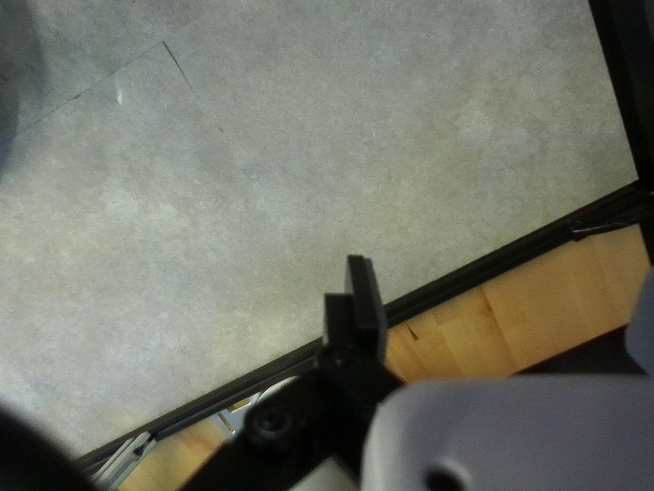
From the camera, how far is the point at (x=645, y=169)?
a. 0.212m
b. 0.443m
b.
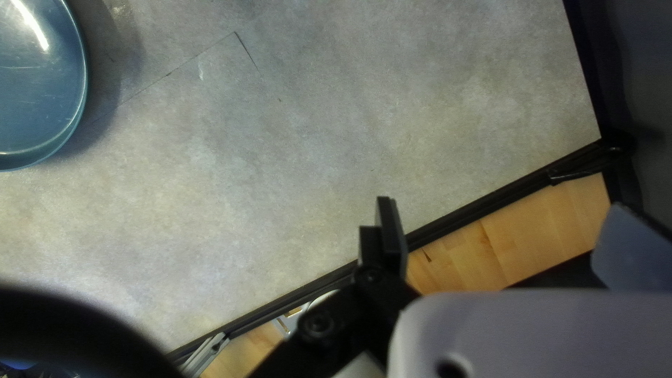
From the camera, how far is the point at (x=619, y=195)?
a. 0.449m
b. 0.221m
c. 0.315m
a.
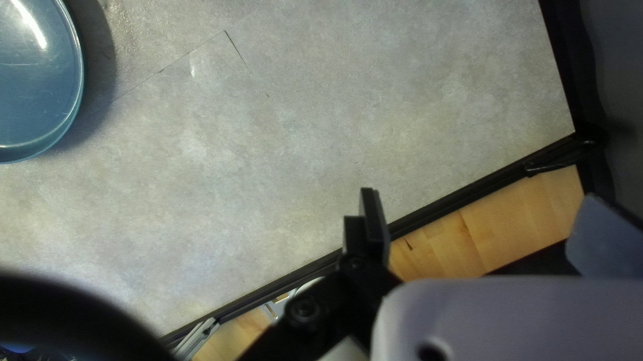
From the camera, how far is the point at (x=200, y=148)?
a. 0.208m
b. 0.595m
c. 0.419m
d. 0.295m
c.
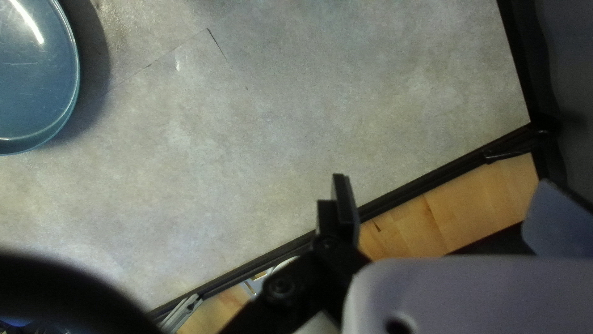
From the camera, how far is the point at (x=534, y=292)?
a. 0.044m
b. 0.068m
b.
